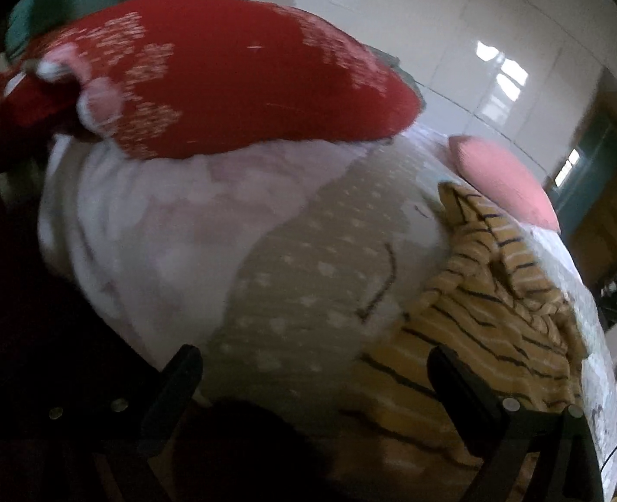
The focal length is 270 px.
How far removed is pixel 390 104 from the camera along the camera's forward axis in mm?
460

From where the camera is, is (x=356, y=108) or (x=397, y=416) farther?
(x=356, y=108)

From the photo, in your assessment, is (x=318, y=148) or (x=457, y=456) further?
(x=318, y=148)

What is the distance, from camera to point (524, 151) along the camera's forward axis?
1.57 m

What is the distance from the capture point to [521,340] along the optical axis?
0.21 metres

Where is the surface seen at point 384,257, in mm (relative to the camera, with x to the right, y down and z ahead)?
(79, 6, 268)

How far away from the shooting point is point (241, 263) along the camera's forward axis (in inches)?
8.10

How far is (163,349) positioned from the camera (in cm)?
20.2

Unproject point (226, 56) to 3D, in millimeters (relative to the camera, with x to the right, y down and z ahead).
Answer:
(-83, -196, 205)

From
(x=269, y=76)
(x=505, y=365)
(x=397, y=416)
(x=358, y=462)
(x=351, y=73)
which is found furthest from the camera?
(x=351, y=73)

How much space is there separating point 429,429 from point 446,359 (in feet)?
0.32

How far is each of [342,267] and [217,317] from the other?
0.12 metres

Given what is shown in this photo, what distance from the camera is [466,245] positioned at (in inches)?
10.32

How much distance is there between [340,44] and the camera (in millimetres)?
312

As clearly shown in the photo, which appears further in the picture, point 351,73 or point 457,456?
point 351,73

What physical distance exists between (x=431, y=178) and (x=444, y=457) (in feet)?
1.71

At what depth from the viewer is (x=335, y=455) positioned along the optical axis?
12.4 cm

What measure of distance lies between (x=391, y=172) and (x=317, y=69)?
0.750 feet

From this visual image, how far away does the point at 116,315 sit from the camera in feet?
0.73

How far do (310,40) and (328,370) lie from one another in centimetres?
37.2

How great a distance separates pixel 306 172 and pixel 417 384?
0.957 feet

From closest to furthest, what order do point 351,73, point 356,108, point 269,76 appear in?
point 269,76, point 351,73, point 356,108

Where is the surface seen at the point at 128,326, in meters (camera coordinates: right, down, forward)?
(-0.185, 0.074, 0.218)
